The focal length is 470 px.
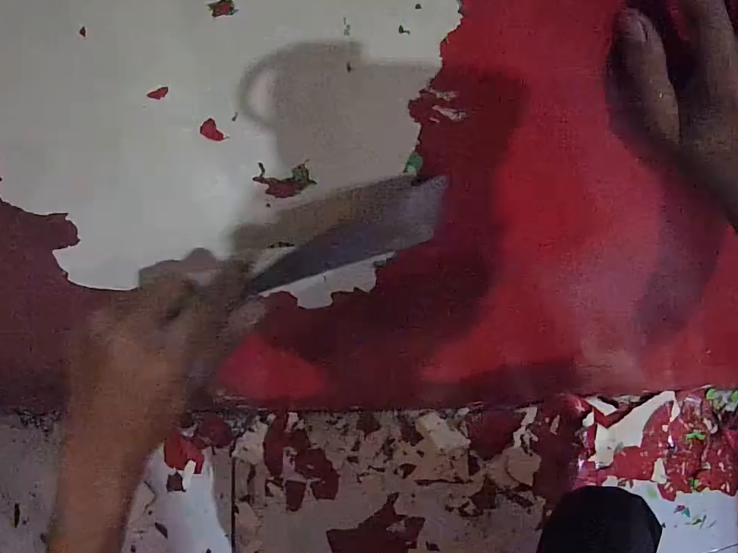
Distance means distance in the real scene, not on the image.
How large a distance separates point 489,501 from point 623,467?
0.250 m

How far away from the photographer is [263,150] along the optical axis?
22.3cm

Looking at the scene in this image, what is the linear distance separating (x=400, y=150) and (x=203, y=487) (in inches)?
26.21

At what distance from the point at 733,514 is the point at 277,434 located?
0.890 metres

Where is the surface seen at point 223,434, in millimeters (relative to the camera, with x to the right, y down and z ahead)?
(-240, 254, 710)

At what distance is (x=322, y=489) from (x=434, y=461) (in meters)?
0.184

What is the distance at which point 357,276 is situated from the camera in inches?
13.62

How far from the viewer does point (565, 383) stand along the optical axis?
2.423ft

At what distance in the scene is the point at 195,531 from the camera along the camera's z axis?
2.108 feet

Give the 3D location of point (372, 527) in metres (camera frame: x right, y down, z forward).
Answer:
(0.007, 0.384, 0.648)

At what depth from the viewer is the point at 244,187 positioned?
0.805ft

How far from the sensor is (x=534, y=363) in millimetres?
746

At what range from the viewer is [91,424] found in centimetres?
19.9

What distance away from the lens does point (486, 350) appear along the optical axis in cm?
74.8

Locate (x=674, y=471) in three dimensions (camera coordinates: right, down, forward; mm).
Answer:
(563, 328, 666)

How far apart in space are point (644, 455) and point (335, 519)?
547mm

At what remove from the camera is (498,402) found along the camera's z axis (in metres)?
0.736

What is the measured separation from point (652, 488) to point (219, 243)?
0.800 m
